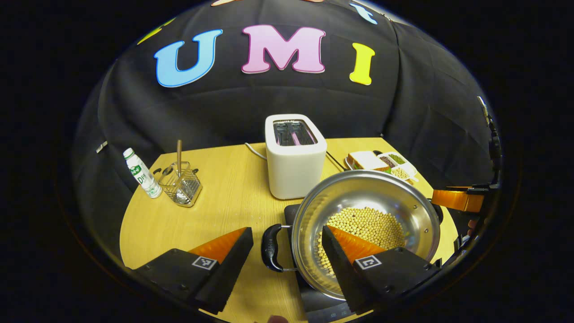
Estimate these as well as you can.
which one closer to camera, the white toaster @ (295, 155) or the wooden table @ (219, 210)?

white toaster

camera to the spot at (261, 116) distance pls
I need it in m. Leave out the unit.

0.61

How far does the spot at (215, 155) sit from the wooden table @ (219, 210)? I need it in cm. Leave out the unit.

29

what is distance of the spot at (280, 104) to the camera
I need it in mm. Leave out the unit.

584

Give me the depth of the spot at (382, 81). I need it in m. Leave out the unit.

0.54

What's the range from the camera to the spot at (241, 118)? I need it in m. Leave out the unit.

0.59

